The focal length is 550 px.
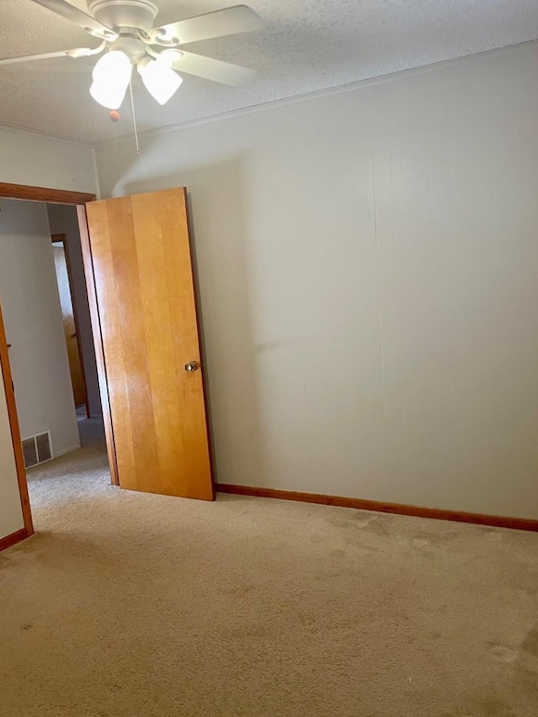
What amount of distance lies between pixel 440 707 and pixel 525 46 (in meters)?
2.83

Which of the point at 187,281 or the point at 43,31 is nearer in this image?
the point at 43,31

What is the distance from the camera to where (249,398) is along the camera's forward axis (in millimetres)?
3599

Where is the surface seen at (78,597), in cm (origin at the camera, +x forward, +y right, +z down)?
(259, -91, 114)

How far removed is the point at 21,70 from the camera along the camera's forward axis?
2430mm

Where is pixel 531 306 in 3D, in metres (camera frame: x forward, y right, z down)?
(2.78, 1.32, -0.26)

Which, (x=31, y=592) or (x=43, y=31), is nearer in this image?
(x=43, y=31)

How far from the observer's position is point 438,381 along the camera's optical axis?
120 inches

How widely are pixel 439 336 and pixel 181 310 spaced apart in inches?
62.2

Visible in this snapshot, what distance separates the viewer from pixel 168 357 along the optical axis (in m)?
3.61

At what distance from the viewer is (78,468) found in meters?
4.47

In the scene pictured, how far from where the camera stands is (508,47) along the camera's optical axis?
266cm

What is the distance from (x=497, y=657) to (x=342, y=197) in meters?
2.34

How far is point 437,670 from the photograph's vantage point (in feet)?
6.50

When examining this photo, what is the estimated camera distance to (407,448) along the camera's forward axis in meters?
3.18

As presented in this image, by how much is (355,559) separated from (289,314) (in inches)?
57.5

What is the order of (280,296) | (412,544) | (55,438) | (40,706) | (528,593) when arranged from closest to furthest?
(40,706)
(528,593)
(412,544)
(280,296)
(55,438)

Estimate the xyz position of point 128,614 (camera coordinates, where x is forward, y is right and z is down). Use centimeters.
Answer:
(242, -63, 114)

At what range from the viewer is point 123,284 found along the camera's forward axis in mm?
3677

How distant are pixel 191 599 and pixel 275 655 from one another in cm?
56

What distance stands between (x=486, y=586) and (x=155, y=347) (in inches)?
93.2

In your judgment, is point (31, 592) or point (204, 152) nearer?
point (31, 592)

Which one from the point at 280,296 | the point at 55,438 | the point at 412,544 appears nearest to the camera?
the point at 412,544
